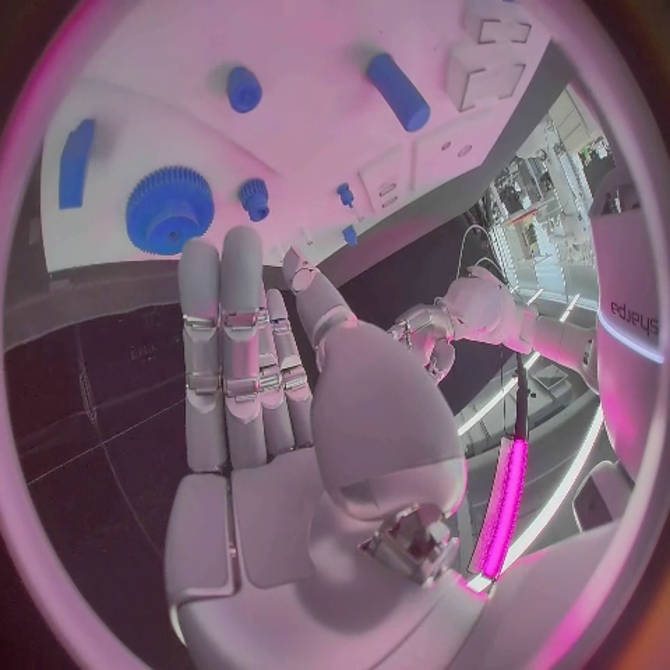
Q1. What is the Euclidean distance between the surface at (179, 179) and the surface at (327, 198)? In meters, please. Digits only.
A1. 0.153

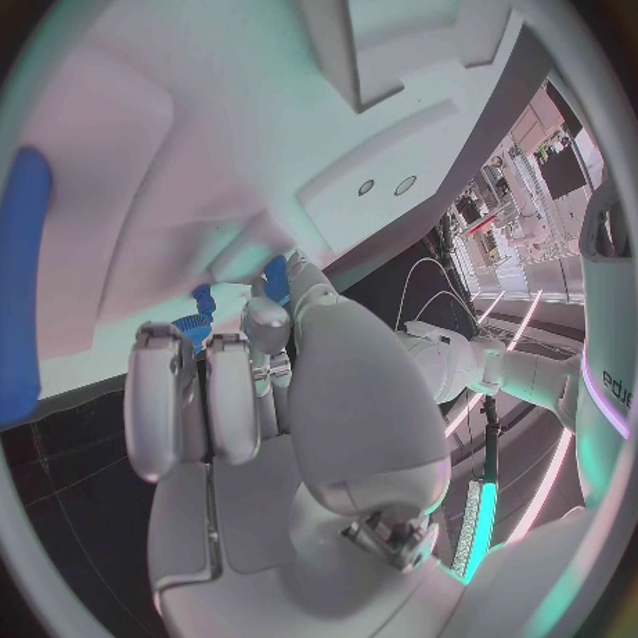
Q2. What is the Euclidean distance between the surface at (217, 262) and the surface at (233, 195)? In meters, please. Digits only.
A2. 0.043

